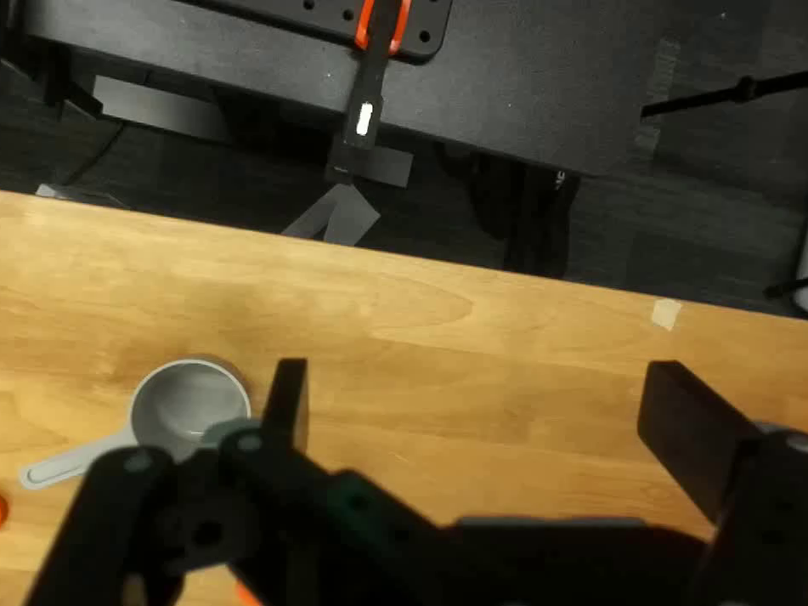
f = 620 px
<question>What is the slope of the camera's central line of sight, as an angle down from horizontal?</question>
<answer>about 77°</answer>
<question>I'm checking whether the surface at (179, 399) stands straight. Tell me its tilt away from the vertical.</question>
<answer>about 88°</answer>
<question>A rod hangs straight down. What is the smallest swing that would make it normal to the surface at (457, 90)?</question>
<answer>about 2°</answer>
